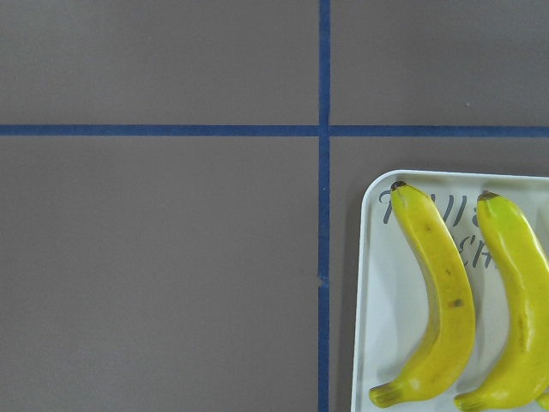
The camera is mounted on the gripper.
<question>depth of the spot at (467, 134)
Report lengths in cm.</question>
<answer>approximately 35.7 cm</answer>
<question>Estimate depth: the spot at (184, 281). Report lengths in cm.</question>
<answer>approximately 36.2 cm</answer>
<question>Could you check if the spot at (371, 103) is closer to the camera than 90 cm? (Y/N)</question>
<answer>Y</answer>
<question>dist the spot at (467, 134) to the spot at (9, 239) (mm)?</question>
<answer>approximately 424 mm</answer>
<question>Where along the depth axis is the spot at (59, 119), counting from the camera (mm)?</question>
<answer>approximately 357 mm</answer>
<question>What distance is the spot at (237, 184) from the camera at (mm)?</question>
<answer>approximately 359 mm</answer>
